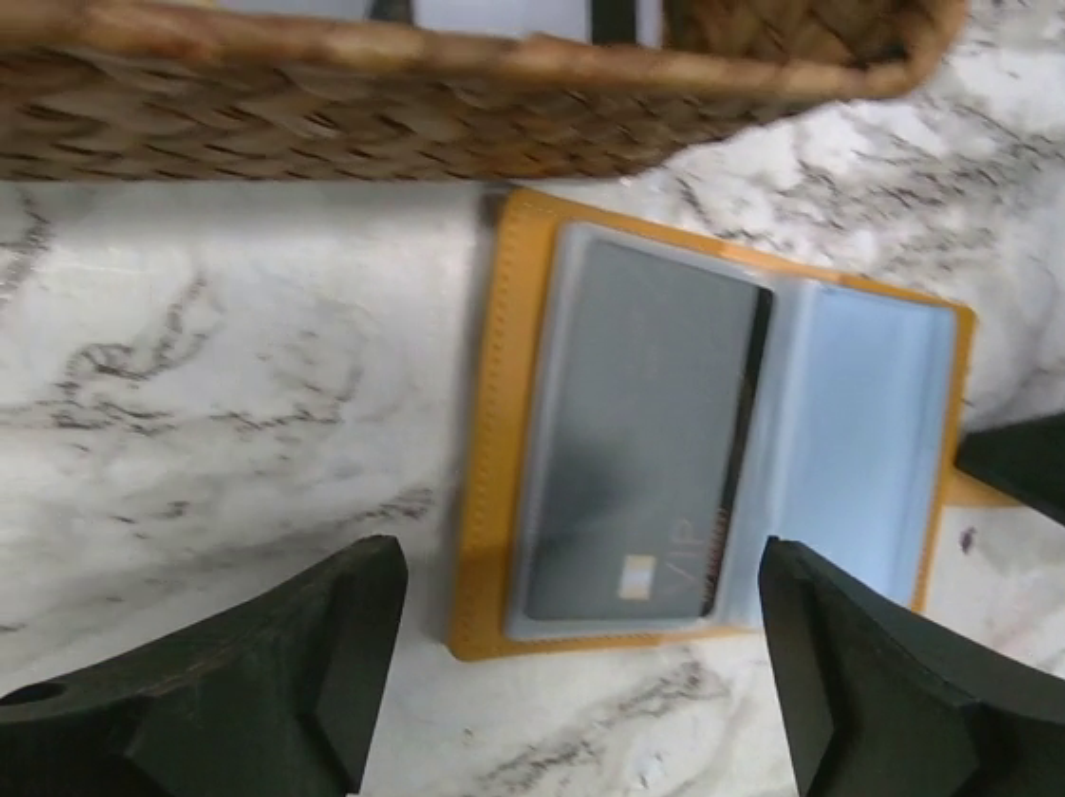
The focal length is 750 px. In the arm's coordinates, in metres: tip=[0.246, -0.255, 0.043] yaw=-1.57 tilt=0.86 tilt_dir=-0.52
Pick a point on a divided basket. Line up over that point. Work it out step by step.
Divided basket: pixel (120, 90)
Going straight down, the gripper lands at: (536, 535)
Gap right in the picture ≈ -0.070 m
Gap up in the picture ≈ 0.069 m
Picture right, in the arm's axes = (cos(yaw), sin(yaw)) = (cos(-1.57), sin(-1.57)) = (0.001, -1.000)
Picture up, in the arm's axes = (-sin(yaw), cos(yaw)) = (1.000, 0.001)
Move = gap right · picture right + gap up · picture up = -0.070 · (0.001, -1.000) + 0.069 · (1.000, 0.001) = (0.069, 0.070) m
Target = tip + move = (0.246, -0.255) + (0.069, 0.070) = (0.315, -0.185) m
Distance to move = √(0.069² + 0.070²) = 0.098 m
Lined up to begin with (within 0.02 m)? 0.098 ≥ 0.02, so no
